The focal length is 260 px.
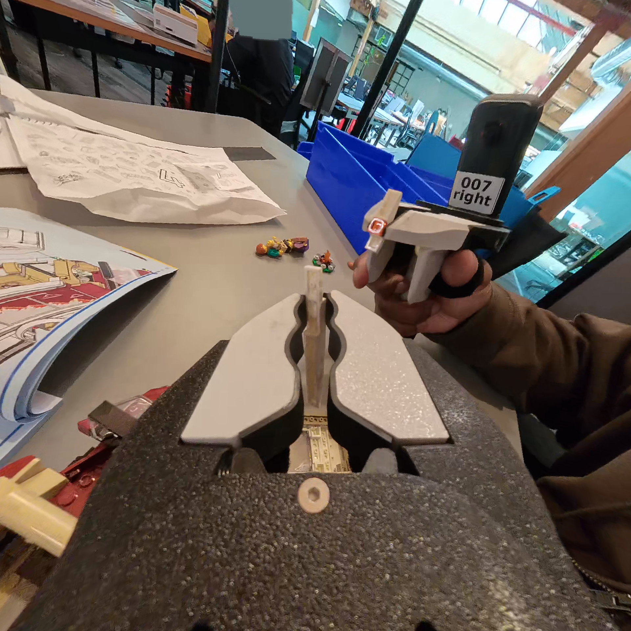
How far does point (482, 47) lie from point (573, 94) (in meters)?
1.773

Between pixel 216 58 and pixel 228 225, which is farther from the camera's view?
pixel 216 58

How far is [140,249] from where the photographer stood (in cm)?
25.1

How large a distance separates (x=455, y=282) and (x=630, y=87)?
71.15 inches

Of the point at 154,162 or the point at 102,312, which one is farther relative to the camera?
the point at 154,162

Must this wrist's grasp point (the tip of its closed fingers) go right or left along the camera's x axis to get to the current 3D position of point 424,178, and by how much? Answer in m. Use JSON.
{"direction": "right", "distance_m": 0.346}

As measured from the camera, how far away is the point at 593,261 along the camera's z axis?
0.614m

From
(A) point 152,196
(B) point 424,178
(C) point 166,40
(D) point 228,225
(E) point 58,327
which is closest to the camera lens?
(E) point 58,327

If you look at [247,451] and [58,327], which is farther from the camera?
[58,327]

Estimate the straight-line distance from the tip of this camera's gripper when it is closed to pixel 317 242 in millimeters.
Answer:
280

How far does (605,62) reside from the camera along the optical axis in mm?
3781

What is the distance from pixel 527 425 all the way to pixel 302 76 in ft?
6.946

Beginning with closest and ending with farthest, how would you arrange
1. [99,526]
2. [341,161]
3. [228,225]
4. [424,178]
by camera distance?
1. [99,526]
2. [228,225]
3. [341,161]
4. [424,178]

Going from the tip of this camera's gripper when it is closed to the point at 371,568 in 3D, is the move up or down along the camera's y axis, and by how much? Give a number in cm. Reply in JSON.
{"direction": "down", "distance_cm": 4.9}

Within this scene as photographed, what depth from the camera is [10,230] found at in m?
0.175

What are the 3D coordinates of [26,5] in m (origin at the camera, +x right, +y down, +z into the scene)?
(-1.087, -1.168, 0.997)

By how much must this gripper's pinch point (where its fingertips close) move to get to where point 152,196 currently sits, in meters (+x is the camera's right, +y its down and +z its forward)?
(-0.162, -0.109, 0.120)

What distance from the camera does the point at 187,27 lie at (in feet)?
5.006

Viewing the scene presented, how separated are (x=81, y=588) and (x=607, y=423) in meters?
0.433

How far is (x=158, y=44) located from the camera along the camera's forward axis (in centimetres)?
135.9

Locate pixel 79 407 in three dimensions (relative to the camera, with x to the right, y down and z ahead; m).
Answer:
(-0.137, 0.053, 0.154)

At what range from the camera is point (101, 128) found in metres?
0.343

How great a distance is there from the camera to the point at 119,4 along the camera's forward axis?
4.830 feet

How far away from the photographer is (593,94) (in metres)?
4.420

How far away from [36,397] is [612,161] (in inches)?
77.02

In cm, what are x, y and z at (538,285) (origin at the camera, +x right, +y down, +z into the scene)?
(327.9, -44.6, 388.7)

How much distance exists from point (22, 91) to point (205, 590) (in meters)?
0.485
